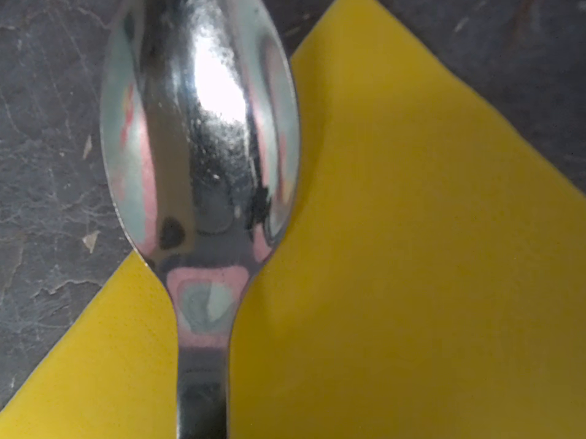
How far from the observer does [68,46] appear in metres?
0.107

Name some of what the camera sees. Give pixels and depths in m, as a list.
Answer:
- yellow napkin [455,352]: 0.096 m
- spoon [200,118]: 0.078 m

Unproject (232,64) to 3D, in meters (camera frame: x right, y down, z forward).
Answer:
(-0.012, -0.026, 0.078)

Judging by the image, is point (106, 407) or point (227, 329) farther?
point (106, 407)

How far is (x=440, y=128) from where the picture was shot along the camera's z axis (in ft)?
0.312

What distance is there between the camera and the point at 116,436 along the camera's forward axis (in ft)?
0.351

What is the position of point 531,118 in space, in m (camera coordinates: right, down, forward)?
(0.045, -0.018, 0.094)

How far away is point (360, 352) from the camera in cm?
9.8

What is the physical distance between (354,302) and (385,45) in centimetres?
5.2

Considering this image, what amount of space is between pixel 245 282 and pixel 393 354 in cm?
3.8

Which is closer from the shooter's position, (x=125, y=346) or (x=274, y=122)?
(x=274, y=122)

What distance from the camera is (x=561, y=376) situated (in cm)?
9.4

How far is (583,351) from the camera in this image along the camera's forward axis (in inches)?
3.68

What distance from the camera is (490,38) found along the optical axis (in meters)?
0.095

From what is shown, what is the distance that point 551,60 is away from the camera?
0.308 ft

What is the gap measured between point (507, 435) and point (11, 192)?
5.47 inches
